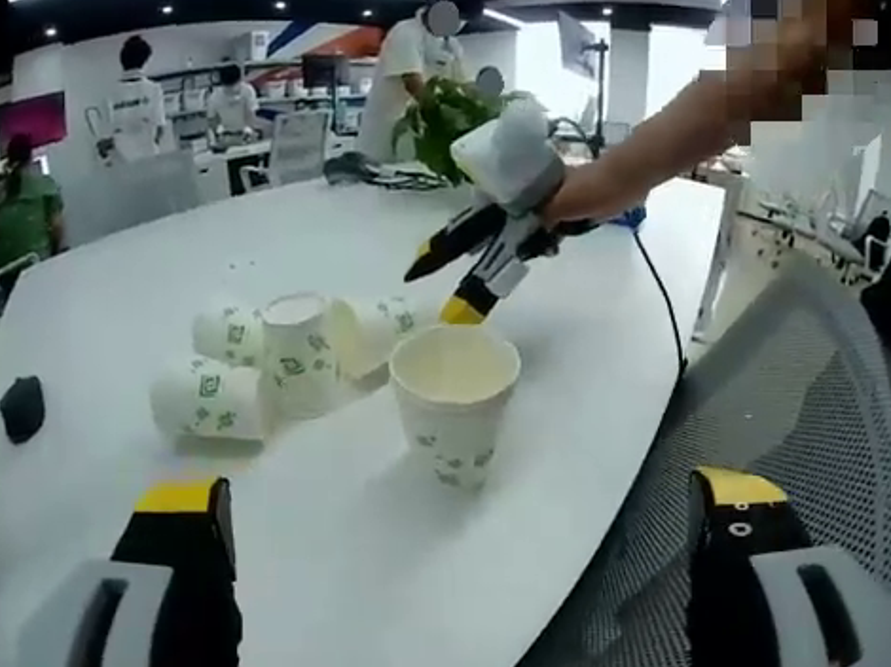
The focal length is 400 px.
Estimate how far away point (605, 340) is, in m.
0.422
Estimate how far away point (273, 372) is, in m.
0.289
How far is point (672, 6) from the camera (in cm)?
377.9
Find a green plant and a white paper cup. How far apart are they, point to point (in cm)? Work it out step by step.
Green plant: at (452, 108), depth ≈ 83.0 cm
White paper cup: at (366, 330), depth ≈ 32.5 cm
Difference in the image plane ≈ 44.8 cm
Depth difference = 83.0 - 32.5 = 50.5 cm
Total distance = √(difference in the image plane² + depth difference²) = √(44.8² + 50.5²) = 67.5 cm
